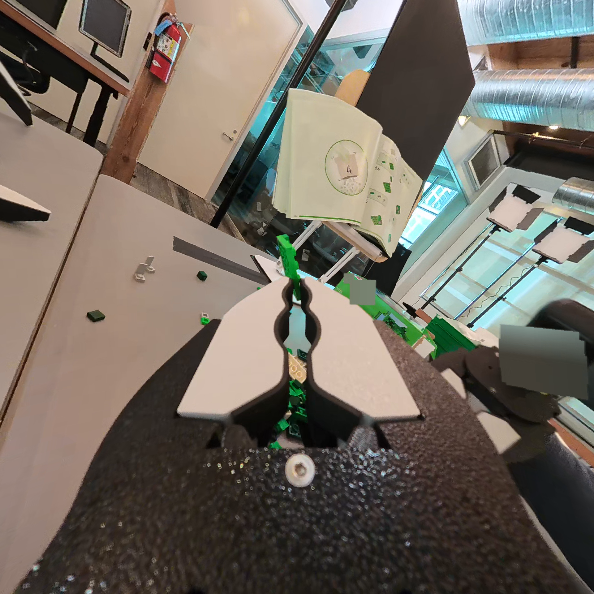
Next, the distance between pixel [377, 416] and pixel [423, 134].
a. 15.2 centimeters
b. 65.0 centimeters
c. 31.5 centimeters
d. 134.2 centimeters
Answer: b. 65.0 centimeters
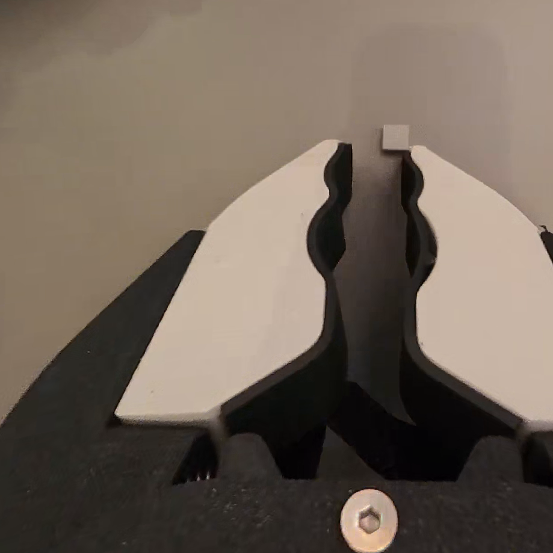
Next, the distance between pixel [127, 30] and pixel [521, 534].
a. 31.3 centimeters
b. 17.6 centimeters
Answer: b. 17.6 centimeters
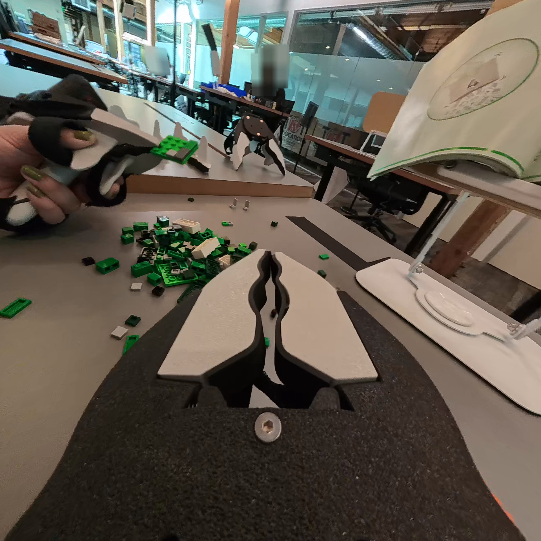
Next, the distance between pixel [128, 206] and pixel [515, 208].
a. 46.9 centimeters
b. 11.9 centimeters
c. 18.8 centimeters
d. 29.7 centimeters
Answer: a. 46.9 centimeters
